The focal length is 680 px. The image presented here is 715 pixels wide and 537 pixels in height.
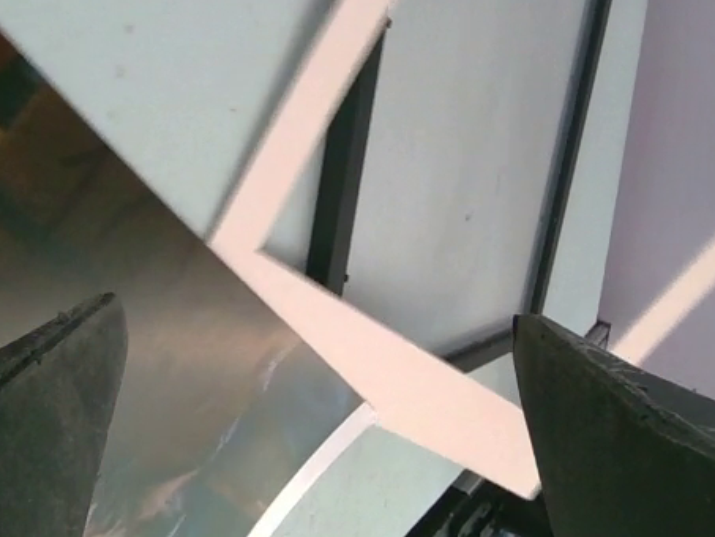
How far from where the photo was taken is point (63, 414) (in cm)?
11.4

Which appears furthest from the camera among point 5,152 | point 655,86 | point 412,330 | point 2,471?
point 655,86

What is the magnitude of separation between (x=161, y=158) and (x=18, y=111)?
0.197 feet

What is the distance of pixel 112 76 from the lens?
22.9cm

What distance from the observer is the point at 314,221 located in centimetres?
34.3

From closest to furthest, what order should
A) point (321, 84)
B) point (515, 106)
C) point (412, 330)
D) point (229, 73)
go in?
point (229, 73) < point (321, 84) < point (412, 330) < point (515, 106)

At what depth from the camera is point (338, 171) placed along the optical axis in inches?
13.22

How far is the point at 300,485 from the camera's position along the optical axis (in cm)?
40.0

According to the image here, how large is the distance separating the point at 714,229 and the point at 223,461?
26.56 inches

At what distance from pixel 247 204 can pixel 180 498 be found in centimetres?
14.0

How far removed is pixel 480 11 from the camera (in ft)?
1.385

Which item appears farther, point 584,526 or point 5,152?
point 5,152

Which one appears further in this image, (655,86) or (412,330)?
(655,86)

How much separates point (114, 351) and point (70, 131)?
0.105 meters

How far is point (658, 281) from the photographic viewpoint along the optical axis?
854 millimetres

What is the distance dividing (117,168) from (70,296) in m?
0.049

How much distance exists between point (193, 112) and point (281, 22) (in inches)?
2.40

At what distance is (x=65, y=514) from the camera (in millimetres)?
116

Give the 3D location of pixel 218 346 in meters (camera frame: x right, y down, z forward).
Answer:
(-0.064, 0.036, 0.309)

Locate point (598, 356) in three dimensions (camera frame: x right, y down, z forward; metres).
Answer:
(0.040, 0.015, 0.116)

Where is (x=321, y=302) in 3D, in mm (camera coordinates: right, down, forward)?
(-20, 18, 362)

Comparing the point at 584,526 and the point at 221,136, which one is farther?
the point at 221,136

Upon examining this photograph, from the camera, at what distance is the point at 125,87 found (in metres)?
0.234
